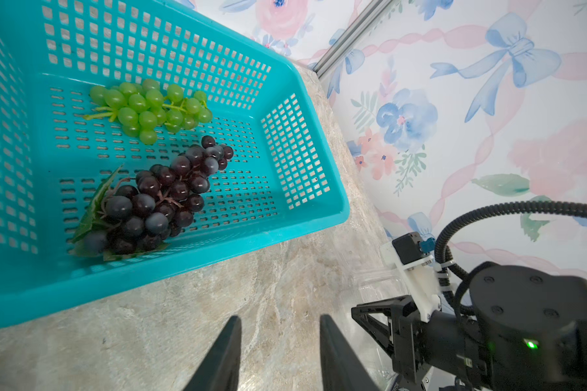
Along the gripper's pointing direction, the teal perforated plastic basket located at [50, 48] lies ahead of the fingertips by 19.0 centimeters.
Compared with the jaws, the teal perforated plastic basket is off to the left.
